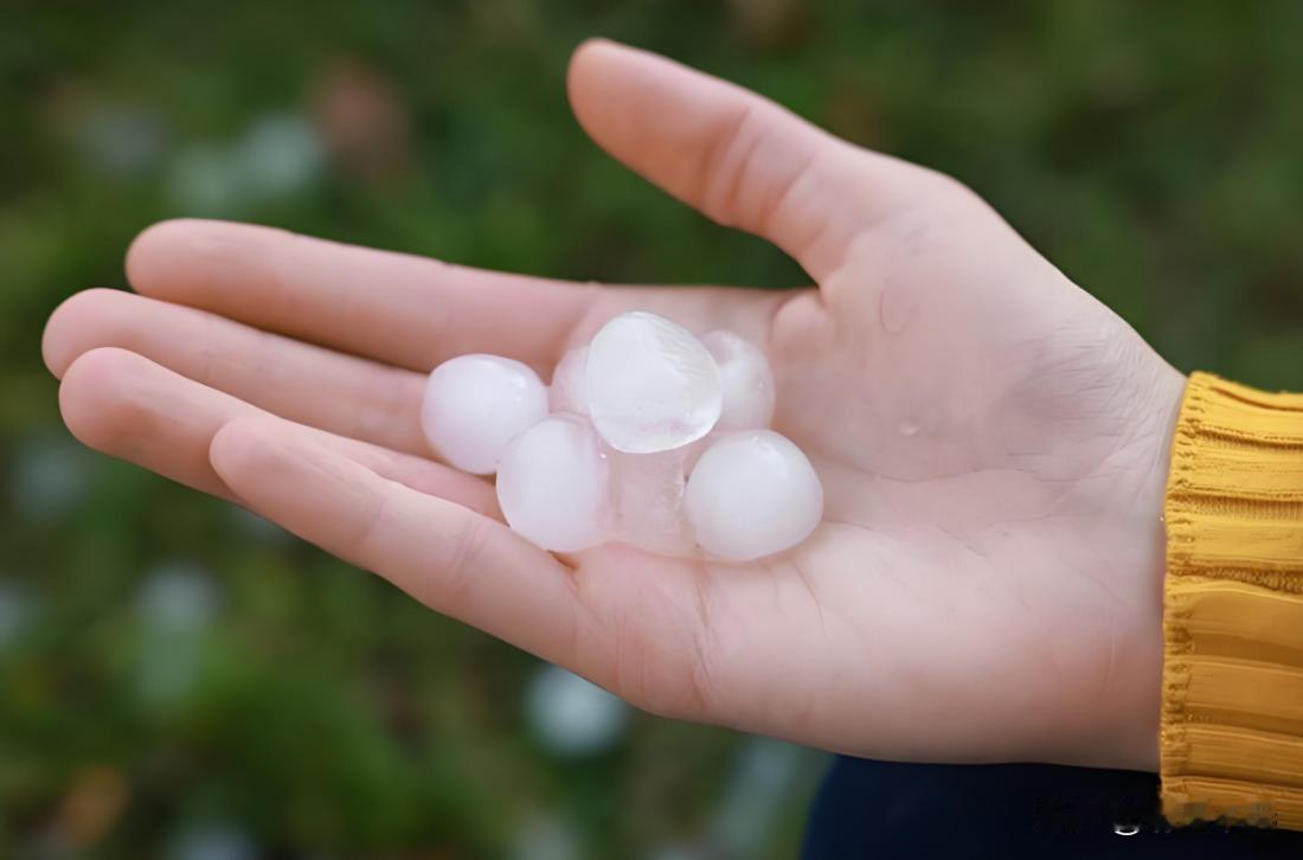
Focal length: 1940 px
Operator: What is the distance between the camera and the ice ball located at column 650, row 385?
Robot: Roughly 11.5in.
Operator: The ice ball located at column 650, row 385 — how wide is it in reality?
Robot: Roughly 0.8in.
